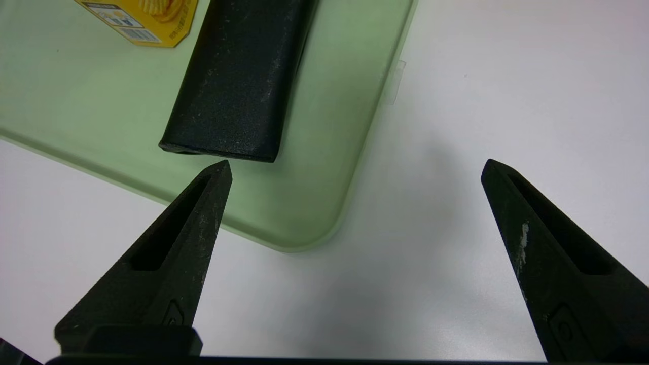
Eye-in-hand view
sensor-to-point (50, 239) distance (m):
0.254
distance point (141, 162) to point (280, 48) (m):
0.137
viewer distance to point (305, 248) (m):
0.205
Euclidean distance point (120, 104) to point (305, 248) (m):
0.190
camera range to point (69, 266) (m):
0.246
